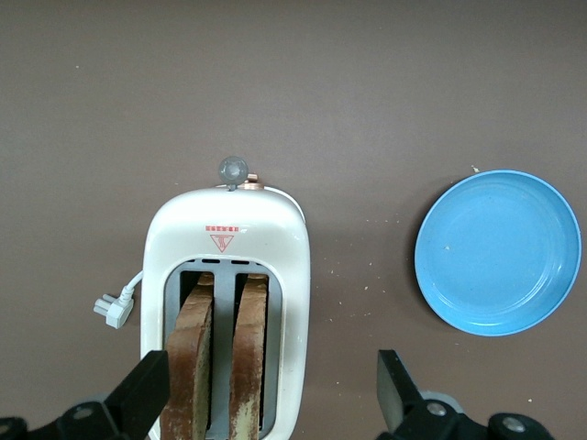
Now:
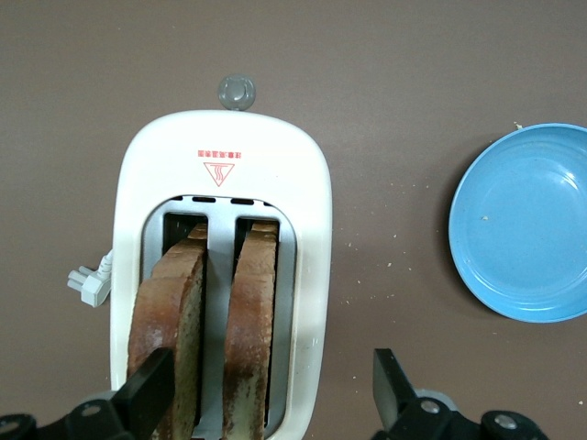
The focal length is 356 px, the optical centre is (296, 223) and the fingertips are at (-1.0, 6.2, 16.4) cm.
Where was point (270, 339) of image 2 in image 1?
[261, 374]
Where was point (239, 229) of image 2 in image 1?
[238, 279]
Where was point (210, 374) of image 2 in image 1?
[217, 392]
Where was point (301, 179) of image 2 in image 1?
[284, 244]
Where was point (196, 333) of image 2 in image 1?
[207, 362]
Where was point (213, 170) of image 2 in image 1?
[217, 240]
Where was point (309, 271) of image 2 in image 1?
[292, 314]
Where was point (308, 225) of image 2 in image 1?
[291, 278]
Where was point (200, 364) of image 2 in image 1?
[210, 384]
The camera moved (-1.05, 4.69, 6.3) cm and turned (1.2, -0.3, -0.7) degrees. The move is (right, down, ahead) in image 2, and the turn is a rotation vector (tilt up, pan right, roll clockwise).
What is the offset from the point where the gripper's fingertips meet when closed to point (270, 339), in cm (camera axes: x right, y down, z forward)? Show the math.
Match in image 1: (261, 374)
Lens distortion: small
Without the rotation = (261, 374) rotated by (-1.2, 0.3, 0.7) degrees = (261, 382)
Disparity in y = 382 − 339 = 43 px
Pixels from centre = 382 − 223 = 159 px
Depth = (focal length × move down − pixels from centre × move ahead) ÷ disparity = (356 × 4.69 − 159 × 6.3) ÷ 43 = (1669.64 − 1001.7) ÷ 43 = 667.94 ÷ 43 = 15.5 cm
Right of the camera = (x − centre x) × depth ÷ focal length = (270 − 296) × 15.5 ÷ 356 = -1.1 cm
Down from the camera = (y − centre y) × depth ÷ focal length = (339 − 223) × 15.5 ÷ 356 = 5.1 cm
Offset = (right, down, depth) − fingertips = (-1.1, 5.1, 15.5) − (-1.0, 6.2, 16.4) = (-0.1, -1.1, -0.9) cm
Would closing now pinch that exact spot? maybe
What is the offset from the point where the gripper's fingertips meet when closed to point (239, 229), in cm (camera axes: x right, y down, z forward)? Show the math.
Match in image 1: (238, 279)
Lens distortion: small
Without the rotation = (238, 279) rotated by (-1.2, 0.3, 0.7) degrees = (239, 286)
Disparity in y = 286 − 229 = 57 px
Pixels from centre = 286 − 223 = 63 px
Depth = (focal length × move down − pixels from centre × move ahead) ÷ disparity = (356 × 4.69 − 63 × 6.3) ÷ 57 = (1669.64 − 396.9) ÷ 57 = 1272.74 ÷ 57 = 22.3 cm
Right of the camera = (x − centre x) × depth ÷ focal length = (239 − 296) × 22.3 ÷ 356 = -3.6 cm
Down from the camera = (y − centre y) × depth ÷ focal length = (229 − 223) × 22.3 ÷ 356 = 0.4 cm
Offset = (right, down, depth) − fingertips = (-3.6, 0.4, 22.3) − (-1.0, 6.2, 16.4) = (-2.6, -5.8, 5.9) cm
Would closing now pinch that exact spot? no
